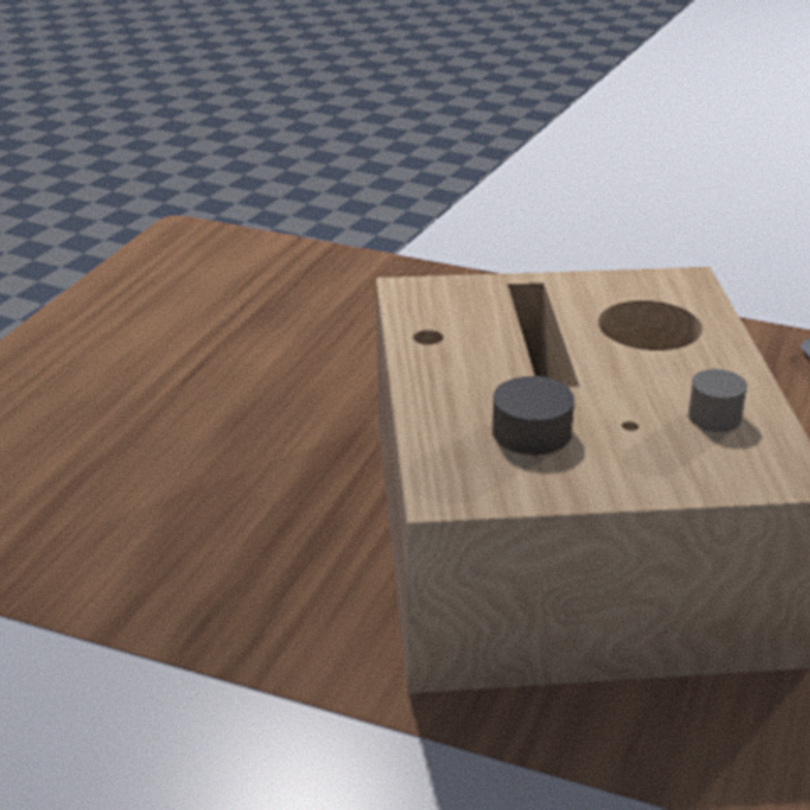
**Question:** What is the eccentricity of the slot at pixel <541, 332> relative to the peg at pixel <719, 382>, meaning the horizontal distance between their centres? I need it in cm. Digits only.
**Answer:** 7

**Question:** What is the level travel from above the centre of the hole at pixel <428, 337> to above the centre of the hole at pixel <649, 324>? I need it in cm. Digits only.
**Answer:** 7

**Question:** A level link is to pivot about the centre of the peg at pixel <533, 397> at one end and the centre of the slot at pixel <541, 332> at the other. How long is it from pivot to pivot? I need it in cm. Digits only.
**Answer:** 6

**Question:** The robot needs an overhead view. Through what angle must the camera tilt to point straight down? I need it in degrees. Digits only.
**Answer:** 58

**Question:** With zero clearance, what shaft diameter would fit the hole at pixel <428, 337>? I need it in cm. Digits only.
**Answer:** 1

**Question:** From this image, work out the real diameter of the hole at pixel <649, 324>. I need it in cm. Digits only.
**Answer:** 3

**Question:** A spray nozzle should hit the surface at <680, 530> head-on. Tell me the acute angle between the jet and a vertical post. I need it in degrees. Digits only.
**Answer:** 90

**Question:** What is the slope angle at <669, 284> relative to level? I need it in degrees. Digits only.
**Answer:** 0

